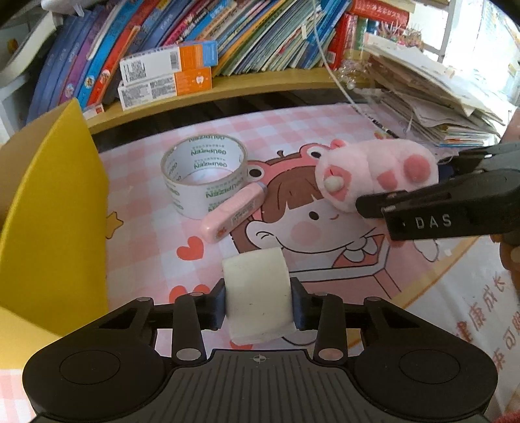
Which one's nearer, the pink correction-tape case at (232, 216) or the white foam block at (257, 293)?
The white foam block
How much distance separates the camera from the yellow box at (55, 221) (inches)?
4.6 in
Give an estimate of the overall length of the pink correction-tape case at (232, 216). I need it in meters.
0.075 m
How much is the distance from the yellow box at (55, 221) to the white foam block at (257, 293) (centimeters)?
14.0 cm
